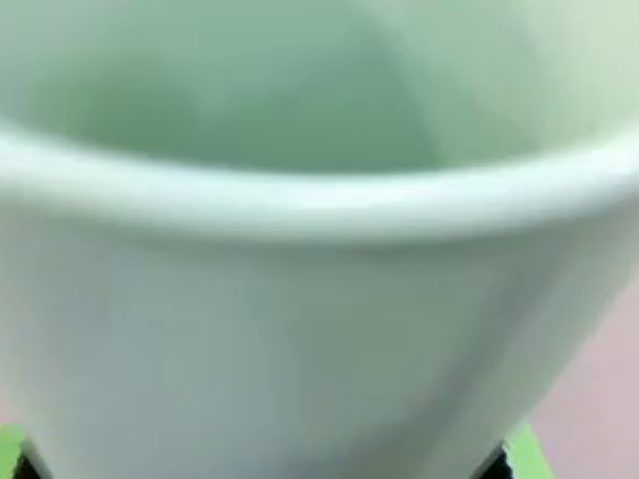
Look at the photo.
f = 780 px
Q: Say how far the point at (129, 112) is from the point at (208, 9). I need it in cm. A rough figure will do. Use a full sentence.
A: Measured in 3D, the distance from the point at (129, 112) to the point at (208, 9) is 2 cm.
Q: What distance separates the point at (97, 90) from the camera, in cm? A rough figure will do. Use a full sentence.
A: The depth of the point at (97, 90) is 10 cm.
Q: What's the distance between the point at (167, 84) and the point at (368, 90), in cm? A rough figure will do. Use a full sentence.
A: Measured point to point, the point at (167, 84) and the point at (368, 90) are 3 cm apart.
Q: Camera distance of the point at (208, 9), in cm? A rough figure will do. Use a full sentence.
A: In camera coordinates, the point at (208, 9) has a depth of 9 cm.
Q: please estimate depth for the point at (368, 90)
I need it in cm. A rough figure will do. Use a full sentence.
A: The distance from the camera to the point at (368, 90) is 10 cm.
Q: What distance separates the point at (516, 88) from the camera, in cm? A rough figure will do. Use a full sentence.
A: The camera sees the point at (516, 88) at a depth of 9 cm.
